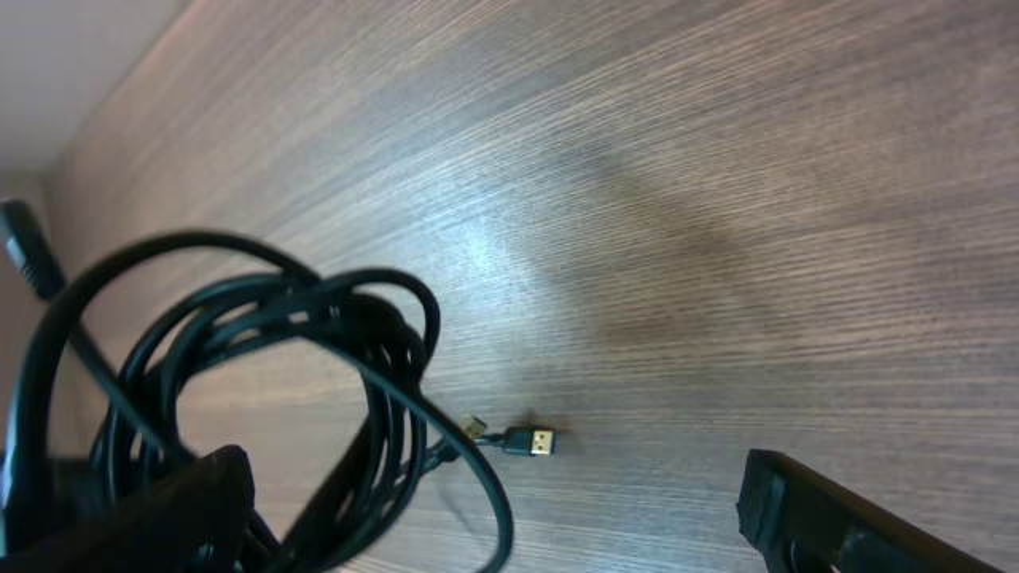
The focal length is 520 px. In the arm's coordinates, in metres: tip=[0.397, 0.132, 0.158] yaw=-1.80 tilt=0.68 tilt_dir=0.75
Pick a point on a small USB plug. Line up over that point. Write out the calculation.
Small USB plug: pixel (529, 440)
Where the gripper would land: (710, 341)
Offset right in the picture ≈ -0.095 m
Offset up in the picture ≈ -0.065 m
Picture right, in the arm's axes = (cos(yaw), sin(yaw)) = (cos(-1.80), sin(-1.80)) = (-0.227, -0.974)
Picture up, in the arm's axes = (-sin(yaw), cos(yaw)) = (0.974, -0.227)
Move = offset right * picture right + offset up * picture up = -0.095 * (-0.227, -0.974) + (-0.065) * (0.974, -0.227) = (-0.042, 0.107) m
Target = tip + move = (0.397, 0.132) + (-0.042, 0.107) = (0.355, 0.239) m
Distance to move = sqrt((-0.042)^2 + 0.107^2) = 0.115 m
Lined up before the move (within 0.02 m)? 0.115 >= 0.02, so no
